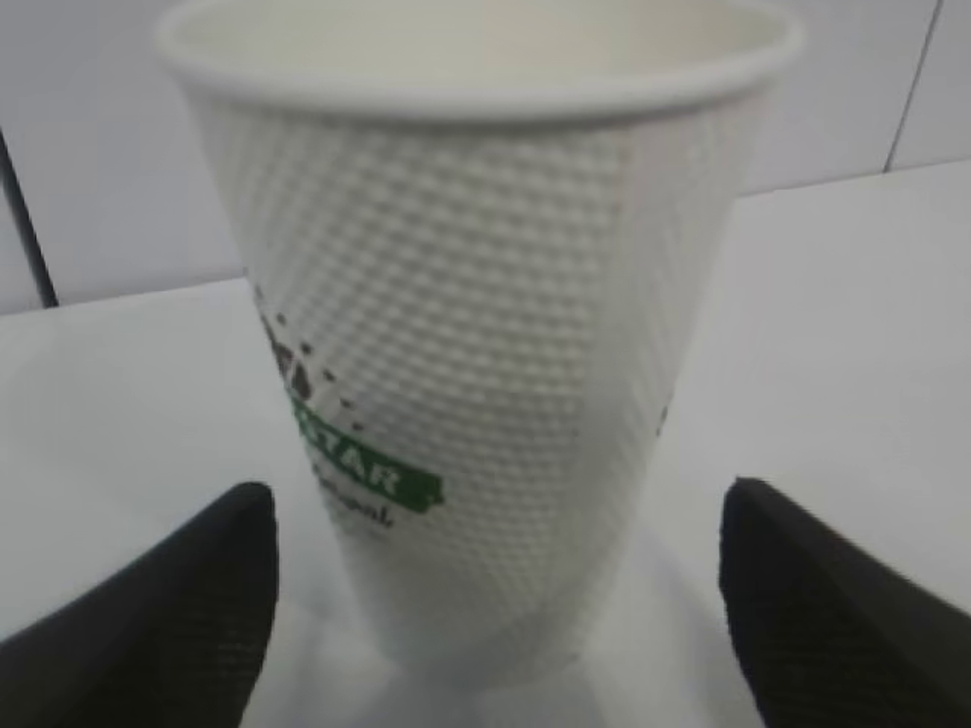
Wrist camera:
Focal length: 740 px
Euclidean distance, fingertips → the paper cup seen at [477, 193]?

My estimate: 6.4 centimeters.

